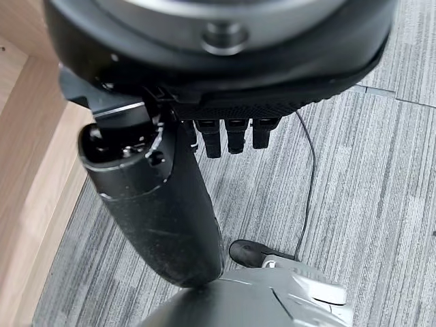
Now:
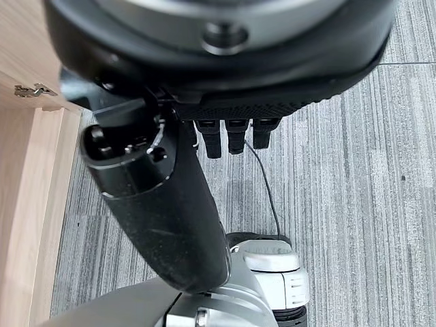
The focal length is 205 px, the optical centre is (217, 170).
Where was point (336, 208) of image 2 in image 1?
[358, 245]
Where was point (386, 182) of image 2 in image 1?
[416, 233]
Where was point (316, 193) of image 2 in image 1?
[341, 225]
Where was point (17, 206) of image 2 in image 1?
[46, 157]
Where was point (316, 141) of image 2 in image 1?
[355, 171]
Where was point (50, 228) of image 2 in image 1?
[72, 186]
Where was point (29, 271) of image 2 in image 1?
[43, 223]
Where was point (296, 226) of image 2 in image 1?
[311, 252]
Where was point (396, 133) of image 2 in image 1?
out of view
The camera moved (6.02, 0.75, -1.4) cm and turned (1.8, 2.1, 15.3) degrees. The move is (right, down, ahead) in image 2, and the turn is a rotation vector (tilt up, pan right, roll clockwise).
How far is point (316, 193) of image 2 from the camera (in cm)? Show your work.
Match in image 1: (341, 225)
Lens distortion: small
Without the rotation = (341, 225) rotated by (-1.8, -2.1, -15.3) degrees = (342, 197)
Disparity in x = 342 − 316 = 26 px
Pixels from centre = 342 − 217 = 125 px
Depth = (focal length × move right − pixels from centre × move ahead) / disparity = (205 × 6.02 − 125 × (-1.4)) / 26 = (1234.1 − (-175)) / 26 = 1409.1 / 26 = 54.2 cm
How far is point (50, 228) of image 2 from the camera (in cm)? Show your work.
Match in image 1: (72, 186)
Lens distortion: small
Without the rotation = (72, 186) rotated by (-1.8, -2.1, -15.3) degrees = (70, 233)
Disparity in x = 70 − 50 = 20 px
Pixels from centre = 70 − 217 = -147 px
Depth = (focal length × move right − pixels from centre × move ahead) / disparity = (205 × 6.02 − (-147) × (-1.4)) / 20 = (1234.1 − 205.8) / 20 = 1028.3 / 20 = 51.4 cm
